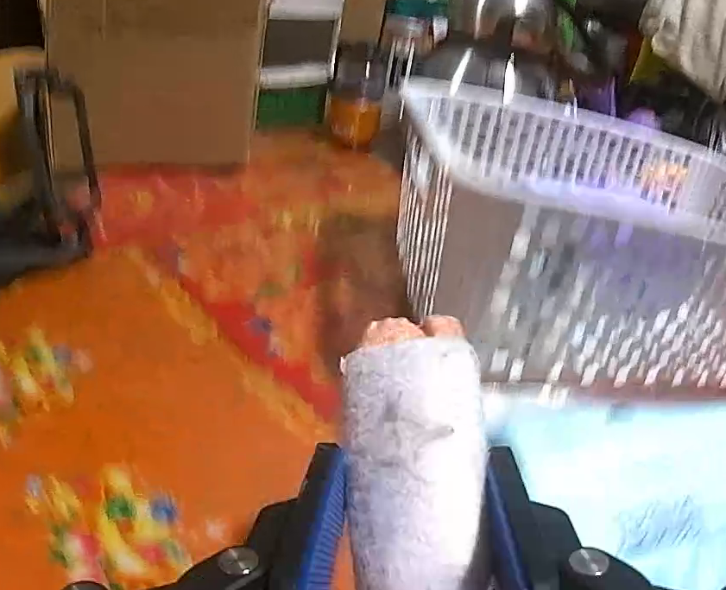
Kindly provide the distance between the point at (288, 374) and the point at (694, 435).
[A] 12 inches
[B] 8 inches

[B] 8 inches

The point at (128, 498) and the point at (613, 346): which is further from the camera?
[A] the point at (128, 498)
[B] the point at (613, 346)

[B] the point at (613, 346)

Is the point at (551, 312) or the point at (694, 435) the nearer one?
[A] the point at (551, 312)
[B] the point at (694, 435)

[B] the point at (694, 435)

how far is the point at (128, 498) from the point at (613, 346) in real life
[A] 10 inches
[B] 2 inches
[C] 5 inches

[A] 10 inches

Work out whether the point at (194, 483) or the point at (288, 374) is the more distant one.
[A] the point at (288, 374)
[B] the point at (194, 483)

[A] the point at (288, 374)

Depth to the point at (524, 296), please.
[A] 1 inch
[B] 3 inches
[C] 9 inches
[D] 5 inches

[C] 9 inches

